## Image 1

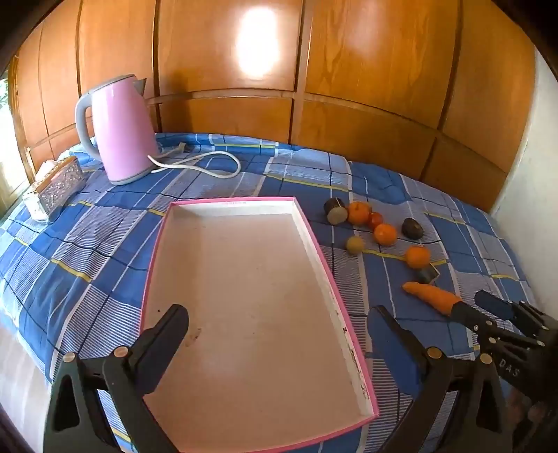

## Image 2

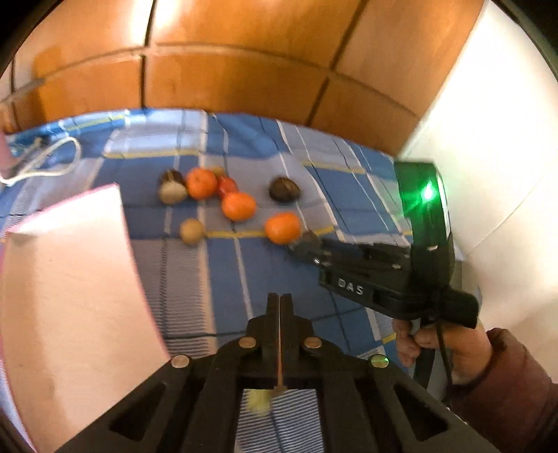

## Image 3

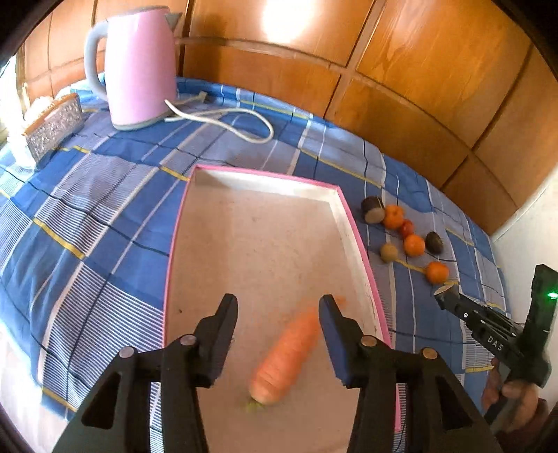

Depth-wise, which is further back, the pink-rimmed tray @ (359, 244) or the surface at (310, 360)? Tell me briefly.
the pink-rimmed tray @ (359, 244)
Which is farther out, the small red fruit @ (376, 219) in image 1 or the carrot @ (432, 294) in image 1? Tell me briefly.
The small red fruit, I'd say.
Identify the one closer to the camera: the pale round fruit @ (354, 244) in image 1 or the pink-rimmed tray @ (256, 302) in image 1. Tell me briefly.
Should be the pink-rimmed tray.
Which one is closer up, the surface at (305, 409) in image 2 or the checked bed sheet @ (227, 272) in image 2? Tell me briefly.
The surface at (305, 409) in image 2 is in front.
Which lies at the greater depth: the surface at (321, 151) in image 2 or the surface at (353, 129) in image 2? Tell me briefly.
It's the surface at (353, 129) in image 2.
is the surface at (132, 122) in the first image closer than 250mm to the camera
no
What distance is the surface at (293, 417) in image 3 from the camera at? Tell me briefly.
133mm or so.
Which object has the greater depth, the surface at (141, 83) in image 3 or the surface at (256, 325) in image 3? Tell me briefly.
It's the surface at (141, 83) in image 3.
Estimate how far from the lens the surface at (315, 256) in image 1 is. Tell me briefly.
About 246mm from the camera.
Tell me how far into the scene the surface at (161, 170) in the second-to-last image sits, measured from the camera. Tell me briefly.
I'd estimate 258mm.
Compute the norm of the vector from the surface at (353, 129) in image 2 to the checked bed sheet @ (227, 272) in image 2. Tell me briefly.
That's roughly 519mm.
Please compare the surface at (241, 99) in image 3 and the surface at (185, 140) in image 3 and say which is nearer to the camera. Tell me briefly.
Looks like the surface at (185, 140) in image 3.
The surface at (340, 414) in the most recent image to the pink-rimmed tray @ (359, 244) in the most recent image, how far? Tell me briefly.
It's about 178mm.
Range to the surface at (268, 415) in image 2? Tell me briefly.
134mm from the camera.
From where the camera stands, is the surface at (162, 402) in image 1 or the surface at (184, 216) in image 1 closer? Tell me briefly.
The surface at (162, 402) in image 1 is nearer the lens.
